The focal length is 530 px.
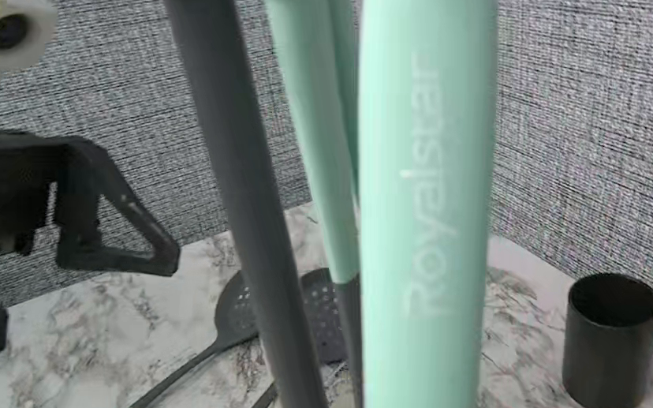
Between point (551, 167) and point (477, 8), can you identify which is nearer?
point (477, 8)

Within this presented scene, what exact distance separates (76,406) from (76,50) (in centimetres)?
46.0

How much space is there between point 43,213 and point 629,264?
0.585 metres

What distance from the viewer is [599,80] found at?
572 mm

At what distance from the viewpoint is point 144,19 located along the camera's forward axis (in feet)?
2.779

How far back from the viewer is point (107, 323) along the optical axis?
75.1 centimetres

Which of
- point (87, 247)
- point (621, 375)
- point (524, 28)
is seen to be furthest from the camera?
point (524, 28)

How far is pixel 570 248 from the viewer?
0.671 m

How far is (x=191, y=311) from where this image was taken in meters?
0.741

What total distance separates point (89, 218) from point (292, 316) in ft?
0.497

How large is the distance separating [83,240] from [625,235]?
559 millimetres

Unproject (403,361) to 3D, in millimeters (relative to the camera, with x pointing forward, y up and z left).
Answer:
(60, -17, -9)

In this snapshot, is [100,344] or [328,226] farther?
[100,344]

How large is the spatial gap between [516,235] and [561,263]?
90 millimetres

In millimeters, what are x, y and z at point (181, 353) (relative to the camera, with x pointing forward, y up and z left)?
(668, -171, 168)

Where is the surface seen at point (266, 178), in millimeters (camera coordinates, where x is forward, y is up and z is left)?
(185, 7, 18)

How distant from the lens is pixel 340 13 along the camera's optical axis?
0.148 meters

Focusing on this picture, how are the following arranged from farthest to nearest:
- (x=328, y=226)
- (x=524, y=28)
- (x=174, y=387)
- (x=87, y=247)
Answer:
(x=524, y=28) > (x=174, y=387) > (x=87, y=247) > (x=328, y=226)

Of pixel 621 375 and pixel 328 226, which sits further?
pixel 621 375

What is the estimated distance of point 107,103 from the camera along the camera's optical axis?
0.865 m

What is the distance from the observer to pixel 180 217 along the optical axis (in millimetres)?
959

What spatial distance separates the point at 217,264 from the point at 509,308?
442 mm

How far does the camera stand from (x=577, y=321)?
1.438 feet
